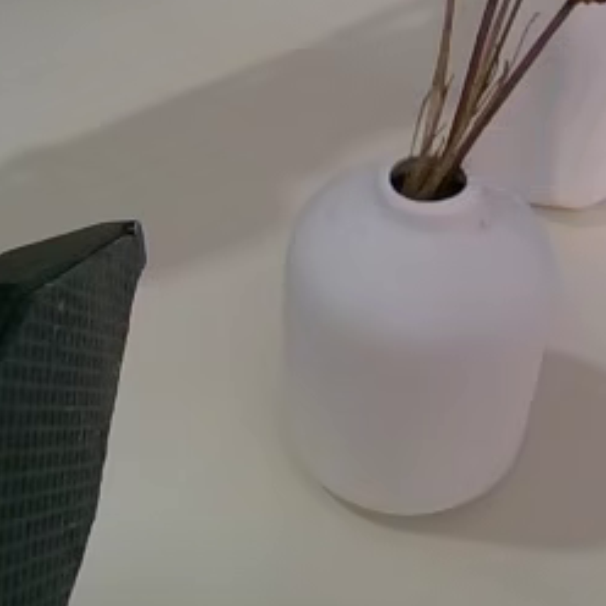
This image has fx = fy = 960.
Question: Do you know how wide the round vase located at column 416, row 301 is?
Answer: 6.7 cm.

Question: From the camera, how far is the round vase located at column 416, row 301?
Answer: 22.6 cm.

